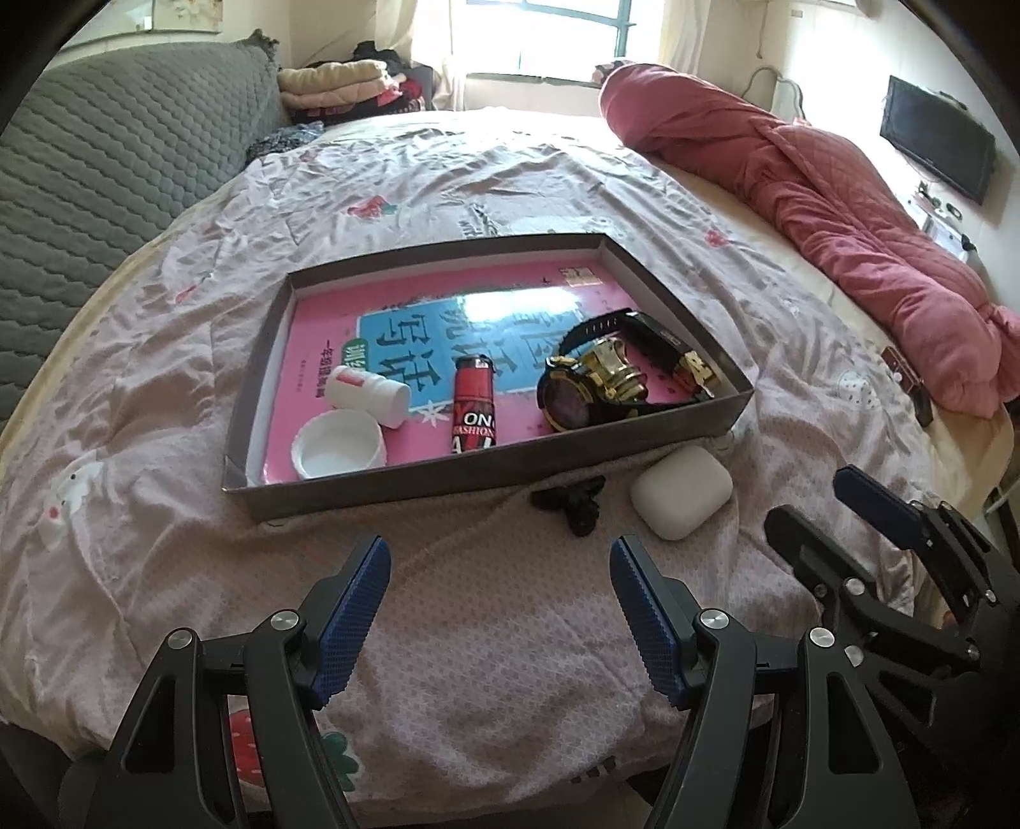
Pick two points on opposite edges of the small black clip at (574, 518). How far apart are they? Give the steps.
Physical size ≈ 2.7 cm
Endpoints: (567, 486), (579, 537)
Size in the image = √((579 - 567)² + (537 - 486)²) = 52 px
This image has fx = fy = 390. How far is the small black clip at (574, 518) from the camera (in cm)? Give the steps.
Distance from the camera = focal length · physical size / size in the image = 390 · 2.7 / 52 = 20.2 cm
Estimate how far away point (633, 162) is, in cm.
68.2
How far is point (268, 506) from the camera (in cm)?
16.6
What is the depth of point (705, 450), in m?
0.212
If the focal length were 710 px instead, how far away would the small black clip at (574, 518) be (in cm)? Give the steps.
Distance from the camera = focal length · physical size / size in the image = 710 · 2.7 / 52 = 36.9 cm
